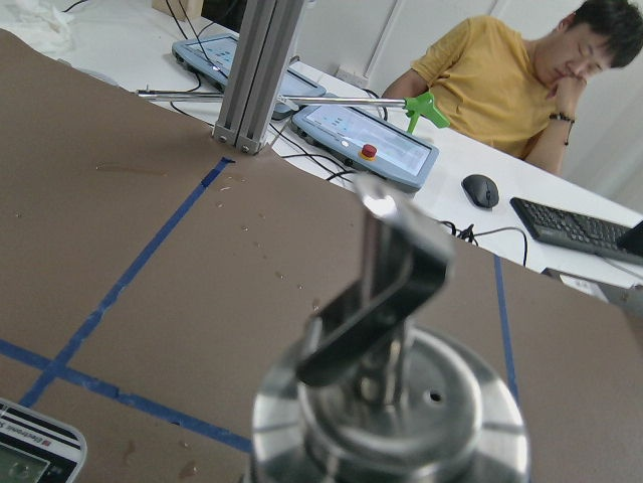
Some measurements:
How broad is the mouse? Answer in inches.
~2.7 inches
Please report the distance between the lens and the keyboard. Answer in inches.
~40.1 inches
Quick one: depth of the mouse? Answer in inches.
~39.8 inches
